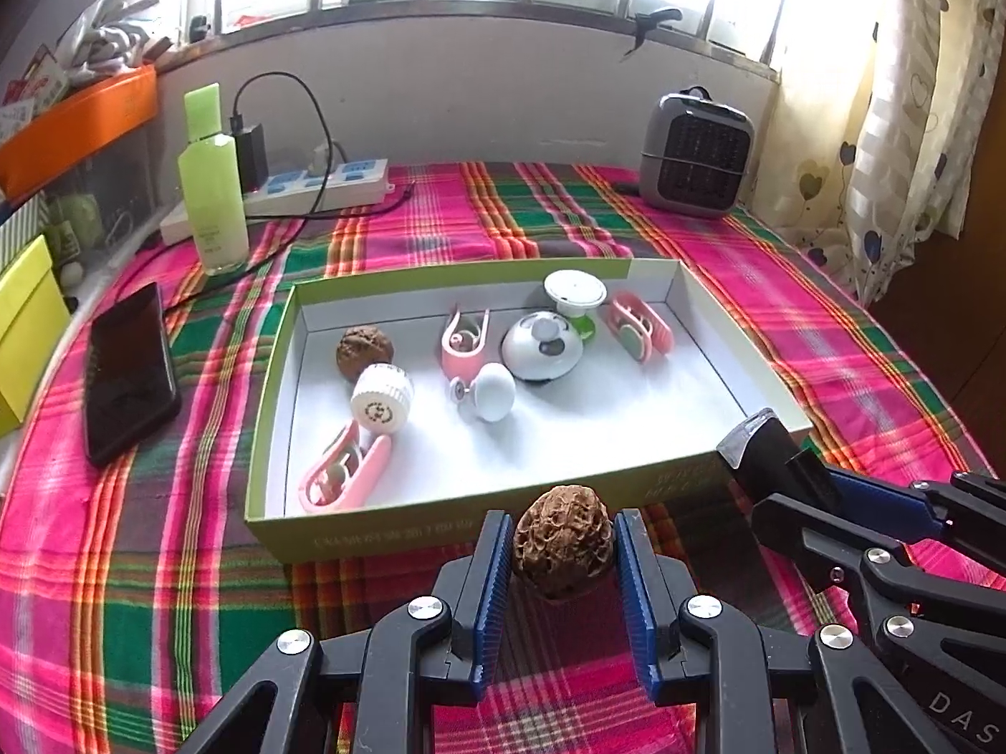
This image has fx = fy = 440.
Compared with panning left, does panning the camera right carry more or less chance of the pink clip blocking the middle of the view? Answer: less
If the wrinkled brown walnut stays put and the pale green bottle at (213, 190) is nudged so they separate, which way is the pale green bottle at (213, 190) nudged, left or right, as the camera sees it? Answer: left
Which appears later when sweeping across the photo from left to right, the wrinkled brown walnut or the white ribbed cap at (381, 399)? Answer: the wrinkled brown walnut
From the camera's view, which side of the white round knob should I push, left or right, to slide it toward the pale green bottle at (213, 190)? Answer: right
